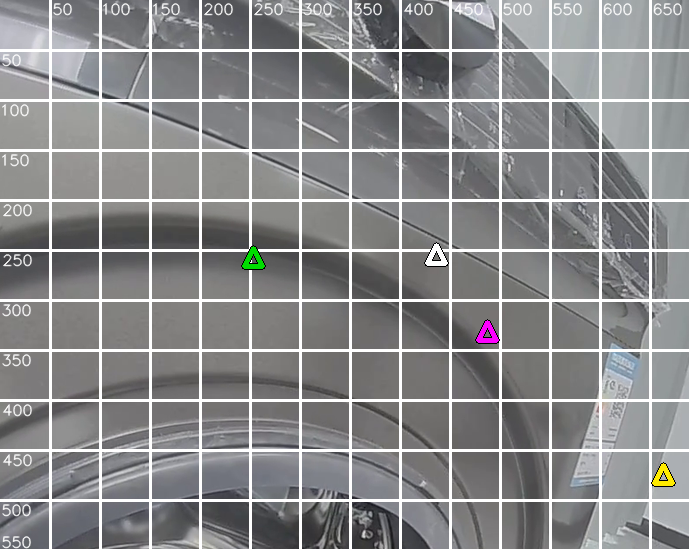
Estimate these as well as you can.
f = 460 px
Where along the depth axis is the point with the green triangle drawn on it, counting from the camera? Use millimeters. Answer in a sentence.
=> The point with the green triangle drawn on it sits about 164 millimetres away.
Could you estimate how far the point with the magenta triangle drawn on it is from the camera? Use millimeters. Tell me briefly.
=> 218 millimetres or so.
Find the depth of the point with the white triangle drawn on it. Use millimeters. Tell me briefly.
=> 195 millimetres from the camera.
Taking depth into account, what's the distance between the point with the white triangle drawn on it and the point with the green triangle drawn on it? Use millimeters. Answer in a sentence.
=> I get 77 millimetres.
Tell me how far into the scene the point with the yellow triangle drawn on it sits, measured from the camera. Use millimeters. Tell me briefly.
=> Maybe 1828 millimetres.
